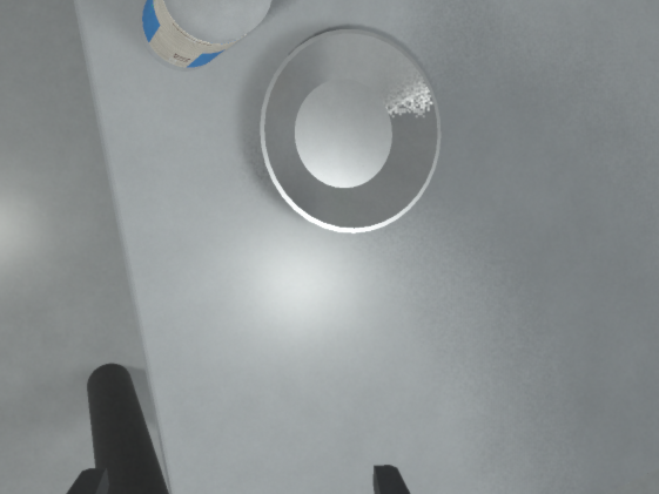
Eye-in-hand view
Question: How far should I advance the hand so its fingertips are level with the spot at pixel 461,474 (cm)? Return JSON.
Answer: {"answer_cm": 27.4}

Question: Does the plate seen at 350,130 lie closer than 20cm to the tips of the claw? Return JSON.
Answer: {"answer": false}

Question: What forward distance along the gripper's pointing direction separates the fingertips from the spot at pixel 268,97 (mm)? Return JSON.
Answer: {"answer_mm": 280}

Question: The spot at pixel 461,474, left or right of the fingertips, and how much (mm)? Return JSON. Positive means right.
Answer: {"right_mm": 156}

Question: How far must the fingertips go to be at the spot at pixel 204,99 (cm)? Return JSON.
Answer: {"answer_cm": 29.3}

